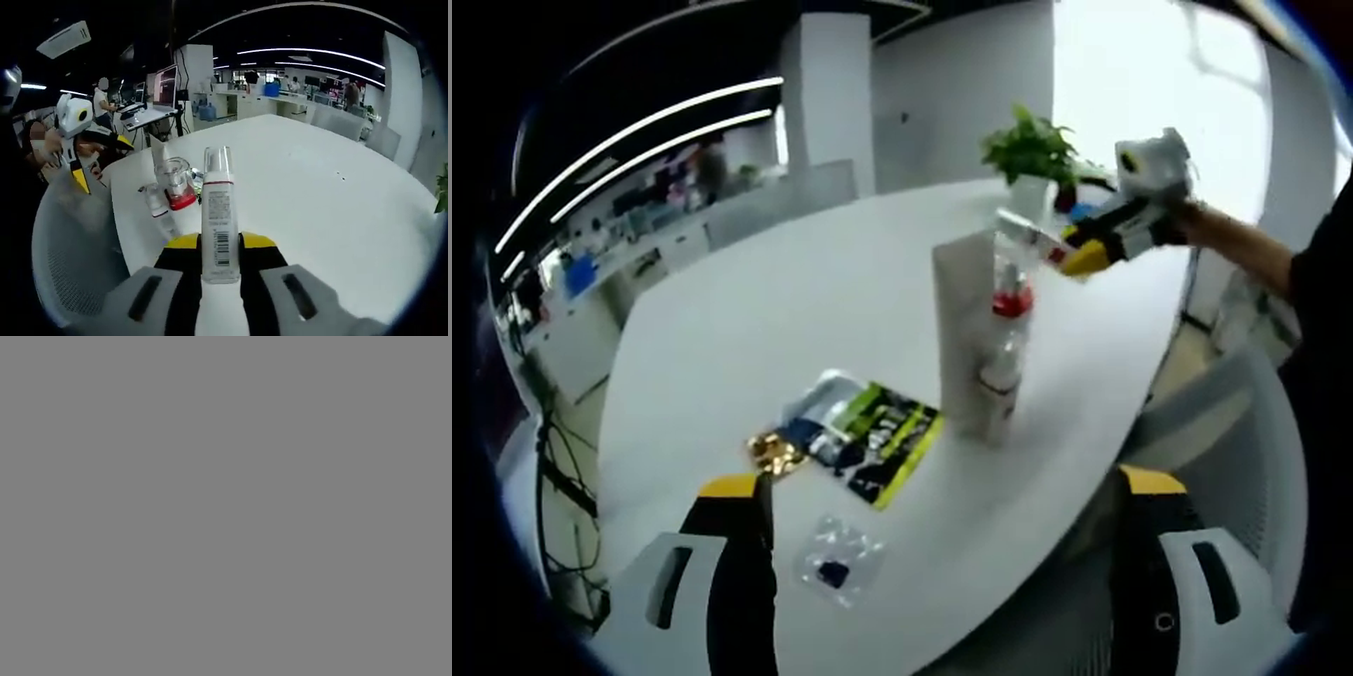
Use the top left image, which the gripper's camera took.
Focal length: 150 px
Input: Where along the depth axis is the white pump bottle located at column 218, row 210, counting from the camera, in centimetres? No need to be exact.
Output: 11 cm
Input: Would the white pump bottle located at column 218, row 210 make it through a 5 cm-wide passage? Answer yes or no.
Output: Yes
